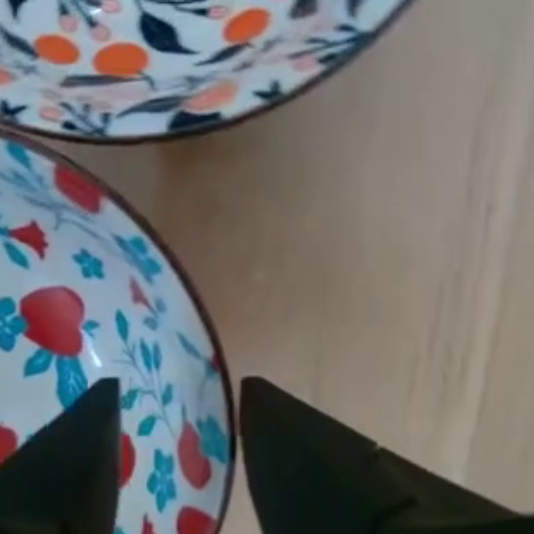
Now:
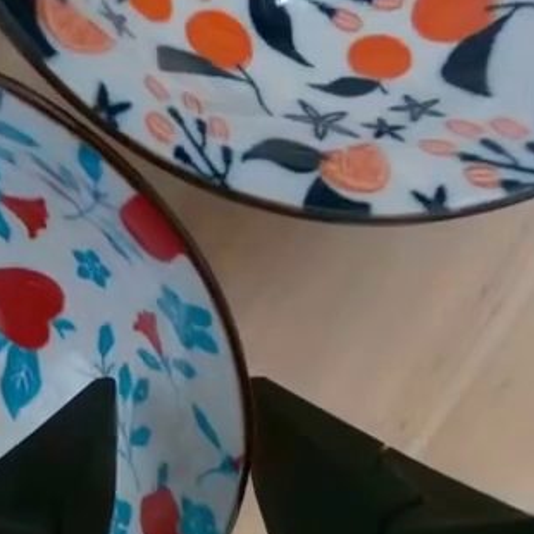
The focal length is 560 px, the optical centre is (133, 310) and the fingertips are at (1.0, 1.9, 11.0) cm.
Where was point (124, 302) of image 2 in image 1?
[120, 283]
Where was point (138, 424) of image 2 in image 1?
[164, 385]
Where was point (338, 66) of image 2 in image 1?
[217, 44]
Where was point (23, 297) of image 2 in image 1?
[54, 312]
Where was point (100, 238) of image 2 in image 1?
[83, 234]
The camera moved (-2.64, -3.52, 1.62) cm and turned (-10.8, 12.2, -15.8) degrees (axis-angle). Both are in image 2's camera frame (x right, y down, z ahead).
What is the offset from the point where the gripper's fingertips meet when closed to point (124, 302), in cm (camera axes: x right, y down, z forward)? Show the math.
Match in image 1: (120, 283)
Lens distortion: small
Corrected for the turn = (120, 283) rotated by (10.8, -12.2, 15.8) degrees = (21, 154)
Shift in y = 154 - 302 = -148 px
Pixels from centre = 154 - 310 = -156 px
Depth = (focal length * move down - pixels from centre * move ahead) / shift = (560 * (-3.52) - (-156) * 1.62) / (-148) = (-1971.2 - (-252.72)) / (-148) = -1718.48 / (-148) = 11.6 cm
Right of the camera = (x - centre x) * depth / focal length = (124 - 133) * 11.6 / 560 = -0.2 cm
Down from the camera = (y - centre y) * depth / focal length = (302 - 310) * 11.6 / 560 = -0.2 cm
Offset = (right, down, depth) - fingertips = (-0.2, -0.2, 11.6) - (1.0, 1.9, 11.0) = (-1.2, -2.1, 0.6) cm
Between the fingers? maybe
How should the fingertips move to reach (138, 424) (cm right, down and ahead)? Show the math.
Match in image 1: (164, 385)
Lens distortion: small
Corrected for the turn = (164, 385) rotated by (10.8, -12.2, 15.8) degrees = (38, 269)
Shift in y = 269 - 424 = -155 px
Pixels from centre = 269 - 310 = -41 px
Depth = (focal length * move down - pixels from centre * move ahead) / shift = (560 * (-3.52) - (-41) * 1.62) / (-155) = (-1971.2 - (-66.42)) / (-155) = -1904.78 / (-155) = 12.3 cm
Right of the camera = (x - centre x) * depth / focal length = (138 - 133) * 12.3 / 560 = 0.1 cm
Down from the camera = (y - centre y) * depth / focal length = (424 - 310) * 12.3 / 560 = 2.5 cm
Offset = (right, down, depth) - fingertips = (0.1, 2.5, 12.3) - (1.0, 1.9, 11.0) = (-0.9, 0.6, 1.3) cm
Between the fingers? maybe
